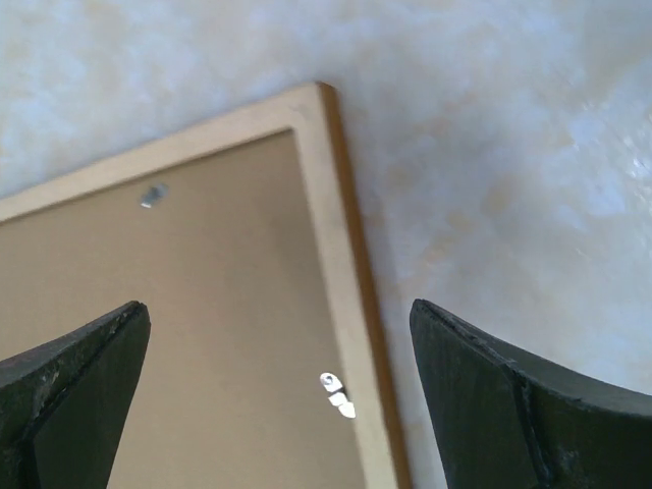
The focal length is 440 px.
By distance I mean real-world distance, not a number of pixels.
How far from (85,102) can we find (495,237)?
261mm

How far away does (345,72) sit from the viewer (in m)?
0.204

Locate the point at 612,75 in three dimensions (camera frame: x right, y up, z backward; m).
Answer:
(0.102, 0.060, -0.165)

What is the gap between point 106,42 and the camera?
0.262 metres

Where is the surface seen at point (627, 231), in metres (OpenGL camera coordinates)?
(0.110, 0.005, -0.169)

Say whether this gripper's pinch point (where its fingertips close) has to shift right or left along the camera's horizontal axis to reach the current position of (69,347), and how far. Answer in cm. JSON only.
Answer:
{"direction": "left", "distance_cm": 4.1}

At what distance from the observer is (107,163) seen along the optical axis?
274 mm

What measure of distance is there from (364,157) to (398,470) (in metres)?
0.151

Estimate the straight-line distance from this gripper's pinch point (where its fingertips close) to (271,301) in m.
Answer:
0.090

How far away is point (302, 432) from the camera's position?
0.240m

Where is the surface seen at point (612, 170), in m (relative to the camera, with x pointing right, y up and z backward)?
(0.104, 0.027, -0.168)

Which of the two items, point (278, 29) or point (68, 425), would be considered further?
point (278, 29)

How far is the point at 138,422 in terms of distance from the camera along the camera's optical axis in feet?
0.971

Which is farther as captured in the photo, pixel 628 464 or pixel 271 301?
pixel 271 301

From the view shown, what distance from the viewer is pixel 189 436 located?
27.6 centimetres

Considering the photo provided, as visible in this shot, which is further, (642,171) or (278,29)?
(278,29)

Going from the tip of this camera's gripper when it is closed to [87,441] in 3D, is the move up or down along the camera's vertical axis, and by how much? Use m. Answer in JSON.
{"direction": "down", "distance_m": 0.025}

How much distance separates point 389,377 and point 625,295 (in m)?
0.102

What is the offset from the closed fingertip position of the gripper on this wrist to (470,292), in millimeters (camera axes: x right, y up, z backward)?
(78, 1, -46)

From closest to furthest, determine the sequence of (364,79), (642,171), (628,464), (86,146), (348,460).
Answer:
(628,464) < (642,171) < (364,79) < (348,460) < (86,146)

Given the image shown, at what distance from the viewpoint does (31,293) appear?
329 millimetres

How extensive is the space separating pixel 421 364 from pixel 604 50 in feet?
0.426

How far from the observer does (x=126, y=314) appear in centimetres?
12.4

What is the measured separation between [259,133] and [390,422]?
0.158 m

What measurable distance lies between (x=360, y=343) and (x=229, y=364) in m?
0.086

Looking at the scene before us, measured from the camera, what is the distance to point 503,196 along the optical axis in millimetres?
184

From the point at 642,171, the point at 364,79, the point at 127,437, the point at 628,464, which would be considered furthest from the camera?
the point at 127,437
